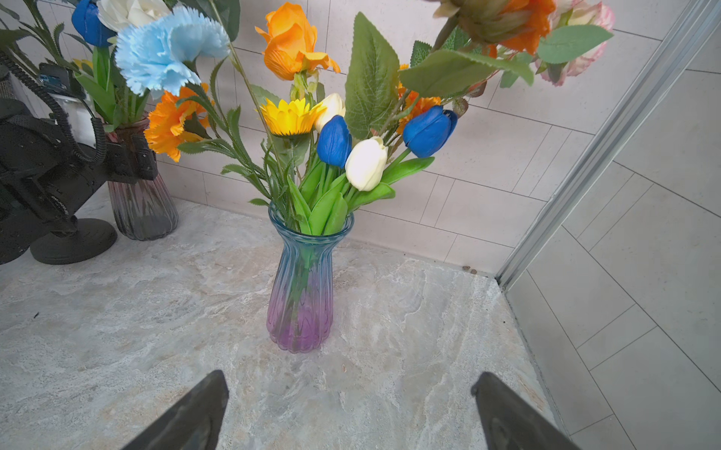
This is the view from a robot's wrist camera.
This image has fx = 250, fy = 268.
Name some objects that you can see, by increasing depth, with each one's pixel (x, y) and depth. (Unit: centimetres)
1. light blue carnation: [151, 56], 16.1 cm
2. blue tulip: [427, 133], 20.8 cm
3. white tulip: [365, 165], 21.8 cm
4. orange flower: [166, 131], 21.8 cm
5. orange flower: [424, 104], 21.9 cm
6. blue tulip: [334, 146], 22.9 cm
7. pink flower: [599, 14], 23.8 cm
8. yellow sunflower: [296, 117], 25.7 cm
9. orange flower: [290, 38], 26.4 cm
10. white tulip: [334, 104], 26.8 cm
11. dark glass vase: [300, 314], 35.0 cm
12. dark glass vase: [143, 210], 47.5 cm

